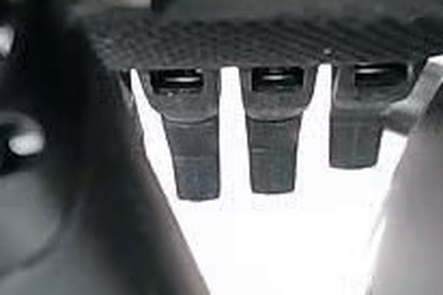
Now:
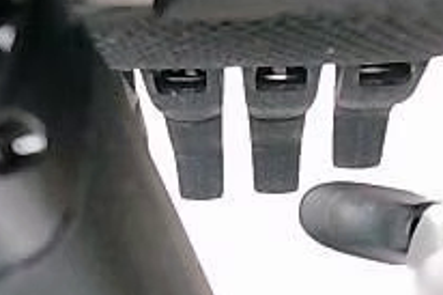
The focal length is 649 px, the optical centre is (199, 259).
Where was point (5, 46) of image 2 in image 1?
on the gripper
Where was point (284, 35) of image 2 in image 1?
on the gripper
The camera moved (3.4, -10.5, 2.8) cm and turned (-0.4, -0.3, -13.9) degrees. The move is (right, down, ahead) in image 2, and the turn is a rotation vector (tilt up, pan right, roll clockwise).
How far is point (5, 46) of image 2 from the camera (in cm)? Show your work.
Match in image 1: it moves with the camera, so can't triangulate
Depth by eye ≈ 5.9 cm
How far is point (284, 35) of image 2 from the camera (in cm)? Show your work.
Match in image 1: it moves with the camera, so can't triangulate
Depth by eye ≈ 7.8 cm
